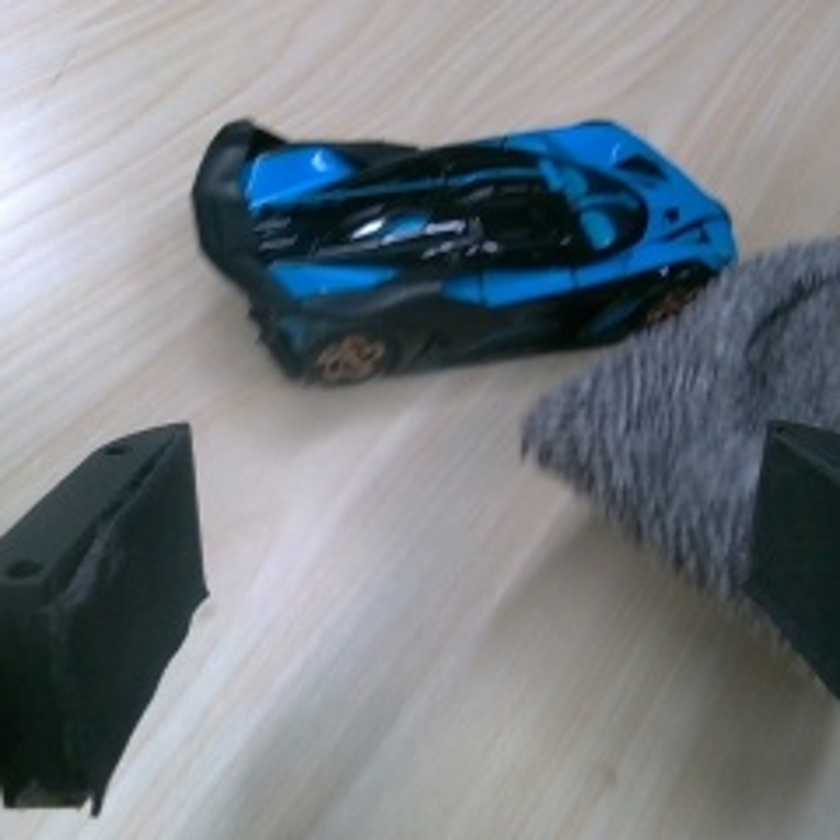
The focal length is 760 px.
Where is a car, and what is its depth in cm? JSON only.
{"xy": [537, 239], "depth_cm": 19.0}
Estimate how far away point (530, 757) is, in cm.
15.0
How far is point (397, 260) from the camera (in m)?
0.183
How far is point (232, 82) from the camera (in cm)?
26.3
